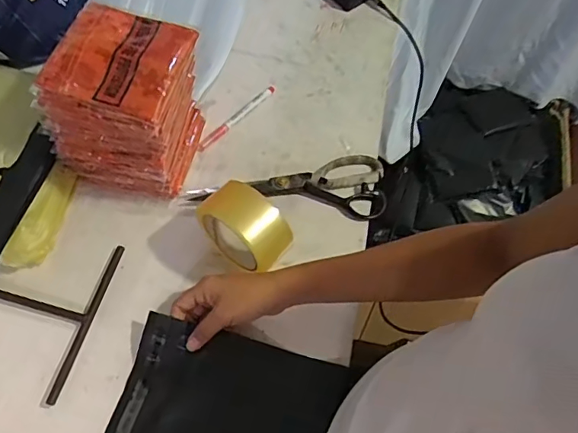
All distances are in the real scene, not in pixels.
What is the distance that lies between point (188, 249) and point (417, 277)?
10.71 inches

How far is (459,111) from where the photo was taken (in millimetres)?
1207

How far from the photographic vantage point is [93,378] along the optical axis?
1.679ft

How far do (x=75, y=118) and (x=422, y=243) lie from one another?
0.362 m

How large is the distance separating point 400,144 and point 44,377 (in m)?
0.871

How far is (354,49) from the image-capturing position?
77.5cm

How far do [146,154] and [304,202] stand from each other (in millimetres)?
202

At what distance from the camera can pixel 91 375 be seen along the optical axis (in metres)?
0.513

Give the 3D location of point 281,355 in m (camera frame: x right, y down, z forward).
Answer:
(-0.008, 0.150, 0.542)

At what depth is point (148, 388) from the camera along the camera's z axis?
51.6 centimetres

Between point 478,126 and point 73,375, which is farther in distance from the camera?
point 478,126

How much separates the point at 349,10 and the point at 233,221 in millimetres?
459

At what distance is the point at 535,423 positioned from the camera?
0.236m

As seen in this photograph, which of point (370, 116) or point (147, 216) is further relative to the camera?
point (370, 116)

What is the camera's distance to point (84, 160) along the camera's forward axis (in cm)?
57.7

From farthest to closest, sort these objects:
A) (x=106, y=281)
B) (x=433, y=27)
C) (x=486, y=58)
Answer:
(x=486, y=58), (x=433, y=27), (x=106, y=281)

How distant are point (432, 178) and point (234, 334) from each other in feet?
2.257

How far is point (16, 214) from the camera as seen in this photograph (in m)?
0.545

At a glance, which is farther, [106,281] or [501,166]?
[501,166]

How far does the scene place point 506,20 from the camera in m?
1.070

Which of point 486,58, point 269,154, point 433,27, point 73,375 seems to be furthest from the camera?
point 486,58

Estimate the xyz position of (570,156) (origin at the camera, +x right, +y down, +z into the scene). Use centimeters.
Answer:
(69.6, -14.8, 129.7)

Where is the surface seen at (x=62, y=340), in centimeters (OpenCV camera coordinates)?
(-24.4, 13.4, 53.3)
